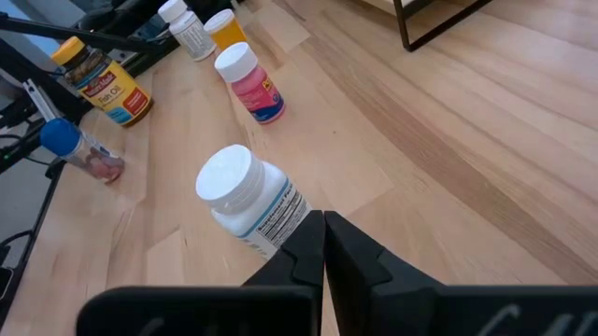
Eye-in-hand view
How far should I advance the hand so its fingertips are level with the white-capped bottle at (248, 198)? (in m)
0.059 m from the fingertips.
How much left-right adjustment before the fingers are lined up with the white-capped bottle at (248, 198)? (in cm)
It comes to 3.8 cm to the left.
